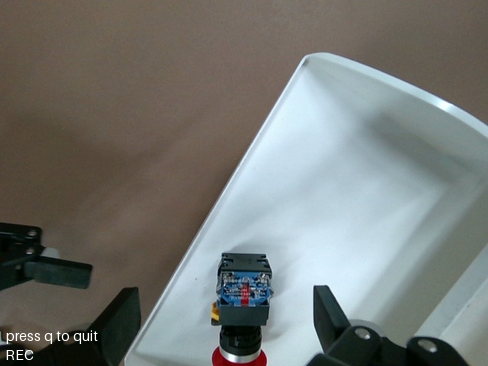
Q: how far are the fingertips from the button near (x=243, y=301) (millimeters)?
27 mm.
